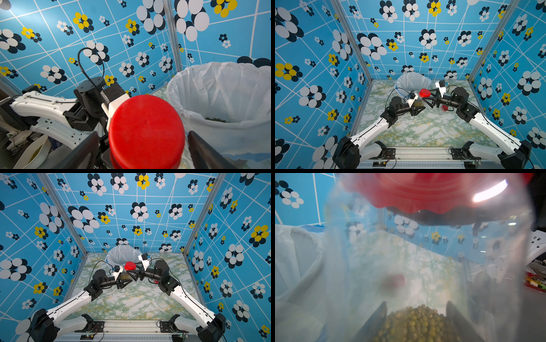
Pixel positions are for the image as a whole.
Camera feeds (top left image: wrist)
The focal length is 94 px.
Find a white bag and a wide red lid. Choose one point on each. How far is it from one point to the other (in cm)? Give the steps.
White bag: pixel (219, 95), depth ≈ 34.7 cm
Wide red lid: pixel (146, 131), depth ≈ 7.3 cm
Gap in the image plane ≈ 28.5 cm
Depth gap = 34.7 - 7.3 = 27.4 cm
Distance = sqrt(gap in the image plane^2 + depth gap^2) = sqrt(28.5^2 + 27.4^2) = 39.5 cm
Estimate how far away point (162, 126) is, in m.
0.08
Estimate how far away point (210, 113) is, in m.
0.41
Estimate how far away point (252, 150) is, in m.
0.18
